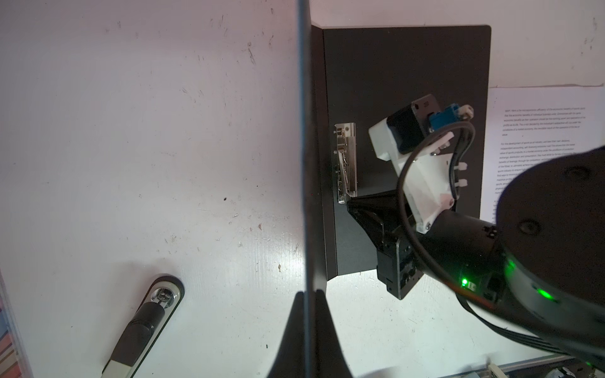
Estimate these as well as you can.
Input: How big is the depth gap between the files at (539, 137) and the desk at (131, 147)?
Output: about 3.2 inches
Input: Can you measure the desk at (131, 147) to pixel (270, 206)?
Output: about 6.9 inches
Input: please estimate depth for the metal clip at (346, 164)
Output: about 11.3 inches
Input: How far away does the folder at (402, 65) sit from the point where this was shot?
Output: about 10.9 inches
